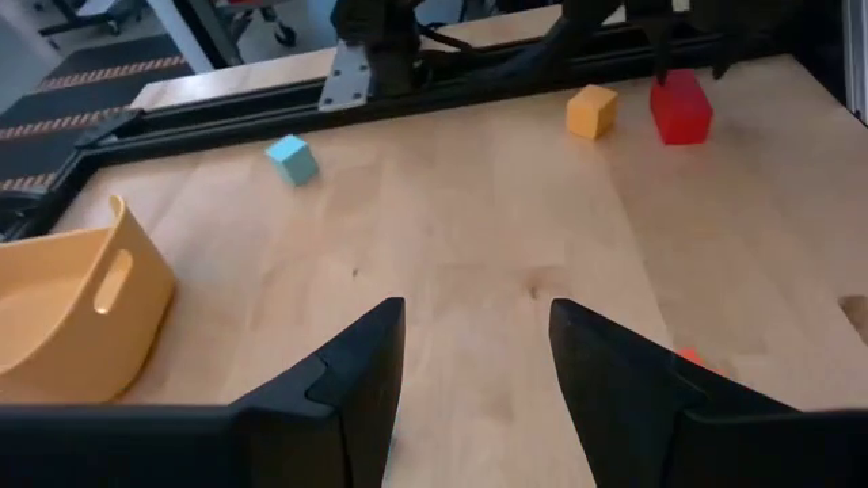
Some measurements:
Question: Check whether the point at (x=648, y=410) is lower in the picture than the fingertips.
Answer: Yes.

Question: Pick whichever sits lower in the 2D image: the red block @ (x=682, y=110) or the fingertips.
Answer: The fingertips are lower in the 2D image.

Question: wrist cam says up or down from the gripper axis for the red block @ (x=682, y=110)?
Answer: Move the hand up.

